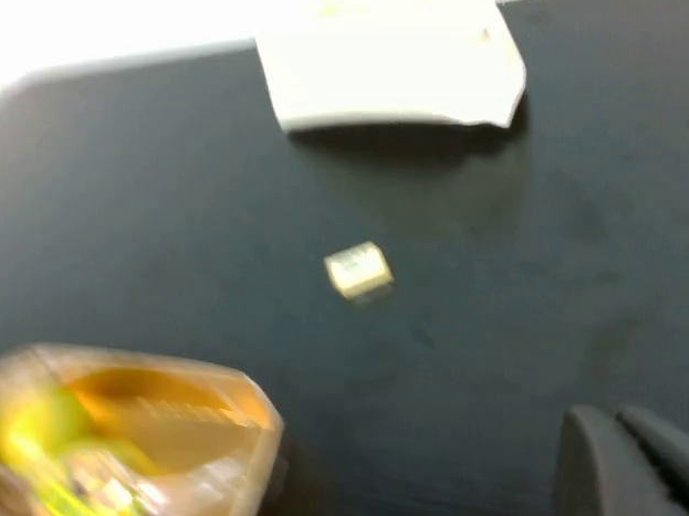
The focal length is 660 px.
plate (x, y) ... No plate in this image
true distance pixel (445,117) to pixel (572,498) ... 16 inches
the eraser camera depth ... 17 inches
